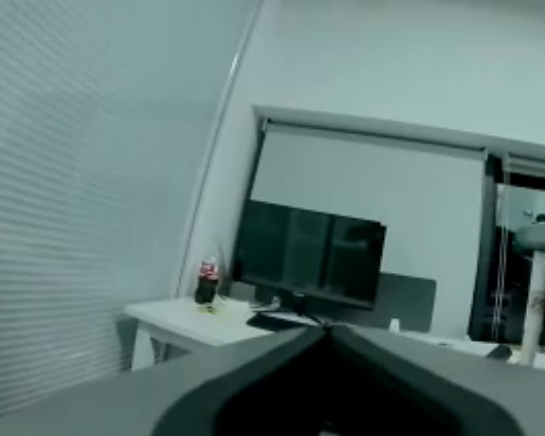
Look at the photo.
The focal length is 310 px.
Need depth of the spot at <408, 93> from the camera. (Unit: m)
1.43m
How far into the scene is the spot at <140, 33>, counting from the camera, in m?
0.82m
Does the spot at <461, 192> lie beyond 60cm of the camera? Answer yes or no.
Yes
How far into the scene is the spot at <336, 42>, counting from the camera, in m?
1.59m
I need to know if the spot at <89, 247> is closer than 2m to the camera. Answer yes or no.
Yes
